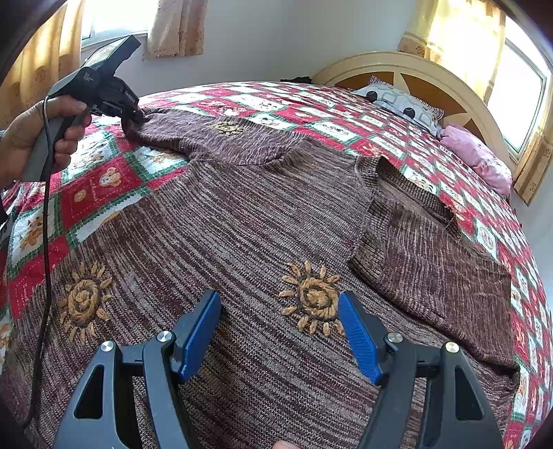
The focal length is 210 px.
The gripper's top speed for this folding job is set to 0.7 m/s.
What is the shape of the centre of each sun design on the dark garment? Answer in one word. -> Round
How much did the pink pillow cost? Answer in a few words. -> Can't tell from the photo.
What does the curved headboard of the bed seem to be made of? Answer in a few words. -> It looks like wood.
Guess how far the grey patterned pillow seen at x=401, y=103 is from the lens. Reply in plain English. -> About 40.2 inches from the camera.
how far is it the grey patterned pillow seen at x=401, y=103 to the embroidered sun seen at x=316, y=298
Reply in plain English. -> Around 56.5 inches.
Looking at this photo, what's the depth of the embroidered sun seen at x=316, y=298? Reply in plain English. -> 5.0 inches.
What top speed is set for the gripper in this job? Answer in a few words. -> 0.7 m/s
